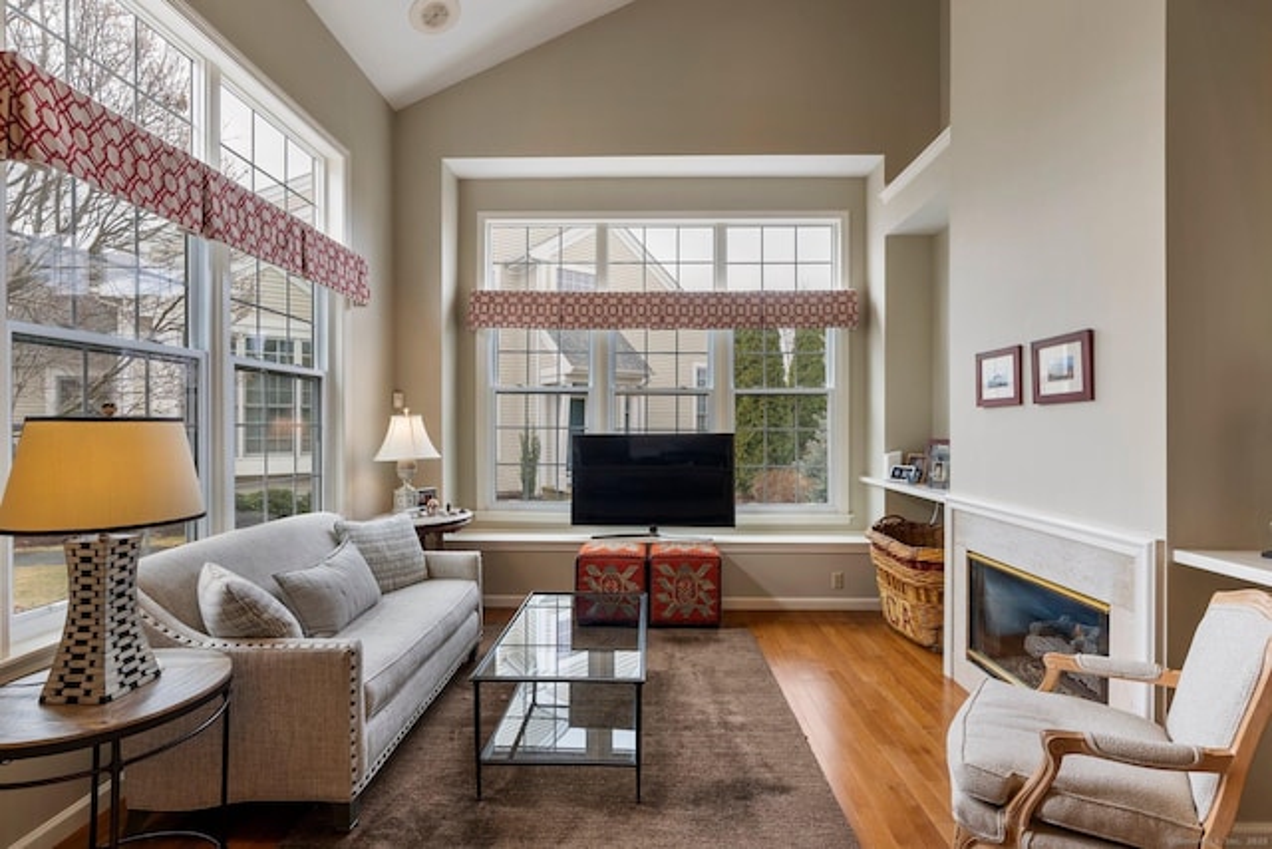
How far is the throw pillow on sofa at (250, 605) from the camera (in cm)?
209.4
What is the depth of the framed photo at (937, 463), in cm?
409.8
